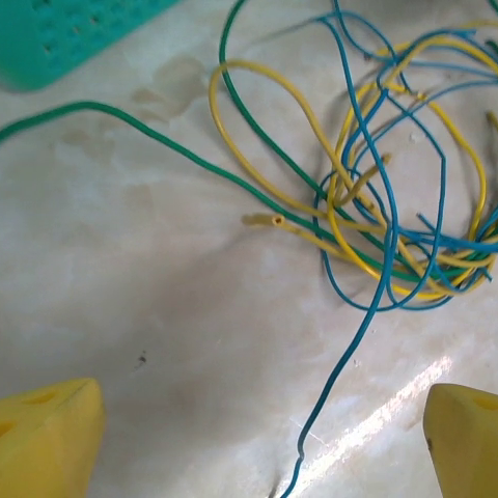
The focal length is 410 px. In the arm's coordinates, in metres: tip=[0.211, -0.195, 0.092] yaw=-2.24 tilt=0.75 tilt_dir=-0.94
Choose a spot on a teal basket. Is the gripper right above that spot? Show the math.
Teal basket: at (32, 40)
Going straight down, the gripper lands at: (217, 384)
Gap right in the image ≈ -0.075 m
Gap up in the image ≈ 0.119 m
Image right, in the arm's axes = (cos(yaw), sin(yaw)) = (cos(-2.24), sin(-2.24)) = (-0.620, -0.784)
Image up, in the arm's axes = (-sin(yaw), cos(yaw)) = (0.784, -0.620)
Move = gap right × image right + gap up × image up = -0.075 × (-0.620, -0.784) + 0.119 × (0.784, -0.620) = (0.140, -0.015) m
Goal = tip + move = (0.211, -0.195) + (0.140, -0.015) = (0.351, -0.210) m
Distance to move = √(0.140² + (-0.015)²) = 0.141 m
Lined up (within 0.02 m)? 0.141 ≥ 0.02, so no
